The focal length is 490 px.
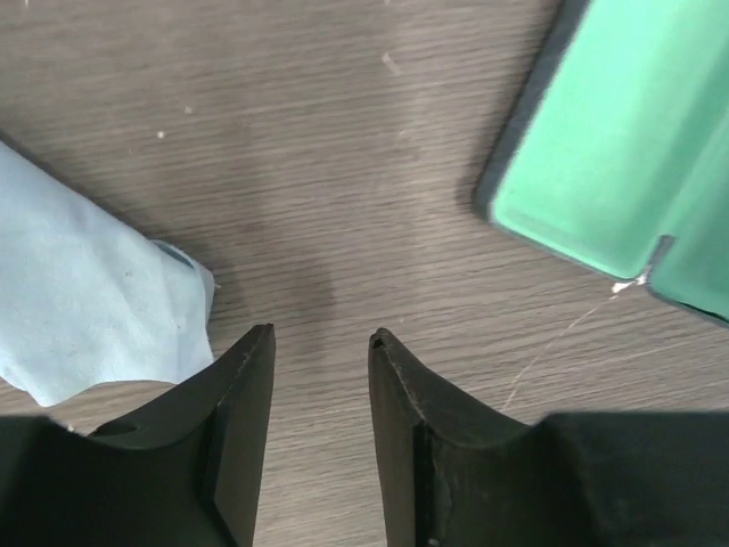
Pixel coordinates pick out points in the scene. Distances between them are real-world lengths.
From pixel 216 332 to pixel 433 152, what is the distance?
0.326 feet

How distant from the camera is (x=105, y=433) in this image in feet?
0.233

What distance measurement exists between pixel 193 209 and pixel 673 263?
166 millimetres

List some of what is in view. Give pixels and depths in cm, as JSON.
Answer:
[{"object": "pale blue cloth", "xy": [22, 291], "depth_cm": 14.3}]

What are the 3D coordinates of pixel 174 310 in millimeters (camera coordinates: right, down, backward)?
(-65, 13, -163)

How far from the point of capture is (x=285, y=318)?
0.178 metres

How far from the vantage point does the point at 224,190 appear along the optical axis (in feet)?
0.531

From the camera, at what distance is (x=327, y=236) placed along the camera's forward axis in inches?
6.81

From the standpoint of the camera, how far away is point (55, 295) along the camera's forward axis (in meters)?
0.148

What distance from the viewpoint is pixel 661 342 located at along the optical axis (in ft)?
0.701

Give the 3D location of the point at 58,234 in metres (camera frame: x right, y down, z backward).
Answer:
(-0.093, -0.012, -0.143)

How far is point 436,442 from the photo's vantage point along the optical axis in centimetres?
6.5

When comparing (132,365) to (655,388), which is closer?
(132,365)

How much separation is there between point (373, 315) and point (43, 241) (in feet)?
0.367

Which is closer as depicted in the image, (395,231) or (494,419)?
(494,419)

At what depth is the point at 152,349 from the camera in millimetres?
168

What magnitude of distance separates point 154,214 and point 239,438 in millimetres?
96

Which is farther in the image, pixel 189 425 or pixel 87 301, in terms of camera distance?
pixel 87 301
